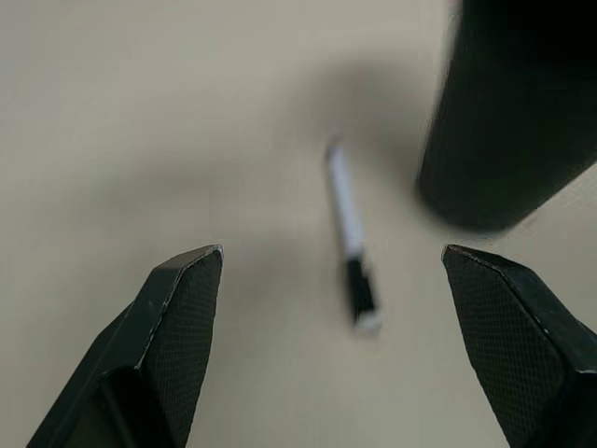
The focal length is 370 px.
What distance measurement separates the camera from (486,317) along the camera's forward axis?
0.079 m

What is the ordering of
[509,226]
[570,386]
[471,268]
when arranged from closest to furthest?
[570,386] → [471,268] → [509,226]

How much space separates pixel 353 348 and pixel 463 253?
0.084 m

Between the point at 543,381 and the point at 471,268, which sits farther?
the point at 471,268

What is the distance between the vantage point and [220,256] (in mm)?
102

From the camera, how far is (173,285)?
7.0 centimetres

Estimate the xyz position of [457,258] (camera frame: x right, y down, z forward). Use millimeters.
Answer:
(42, 9, 96)

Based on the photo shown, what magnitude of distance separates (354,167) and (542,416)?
0.162m

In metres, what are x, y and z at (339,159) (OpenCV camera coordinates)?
(0.023, -0.038, 0.213)

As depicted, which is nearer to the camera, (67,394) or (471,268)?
(67,394)

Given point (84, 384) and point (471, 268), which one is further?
point (471, 268)

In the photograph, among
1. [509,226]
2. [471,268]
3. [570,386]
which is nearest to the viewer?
[570,386]

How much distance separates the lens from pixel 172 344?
0.066 m

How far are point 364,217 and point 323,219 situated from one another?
2.2 cm

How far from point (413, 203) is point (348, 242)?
4.2 centimetres

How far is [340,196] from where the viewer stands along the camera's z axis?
0.667 feet

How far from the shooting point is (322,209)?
0.658ft

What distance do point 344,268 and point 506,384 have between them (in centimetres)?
11.5

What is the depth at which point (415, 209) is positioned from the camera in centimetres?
19.6

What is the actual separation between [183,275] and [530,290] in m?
0.068

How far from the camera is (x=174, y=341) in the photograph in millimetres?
67

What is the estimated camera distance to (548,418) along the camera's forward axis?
0.060 metres

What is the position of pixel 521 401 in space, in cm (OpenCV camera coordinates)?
(4.1, 3.2, 6.6)
